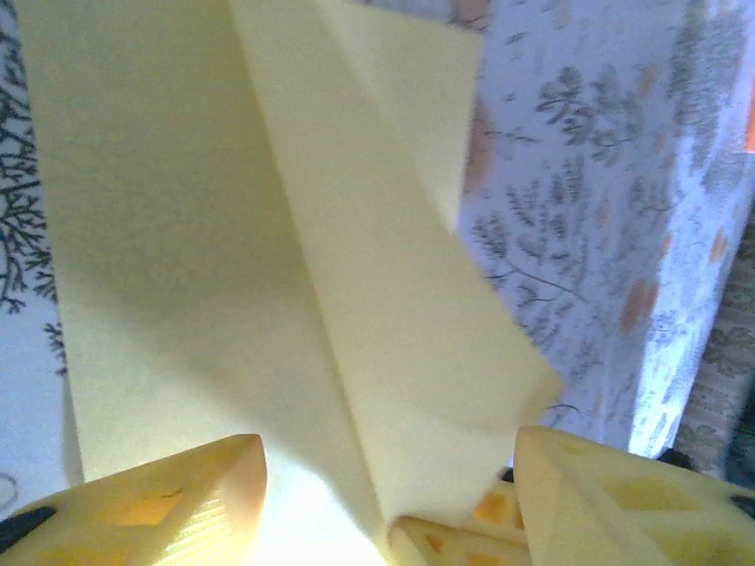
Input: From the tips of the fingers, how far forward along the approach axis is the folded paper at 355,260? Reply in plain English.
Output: Close to 1.2 inches.
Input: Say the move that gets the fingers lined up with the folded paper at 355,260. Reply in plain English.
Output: 0.3 inches to the left and 1.2 inches up, then it's aligned.
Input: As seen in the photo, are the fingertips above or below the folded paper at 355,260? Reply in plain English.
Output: The fingertips appear below the folded paper at 355,260 in the photo.
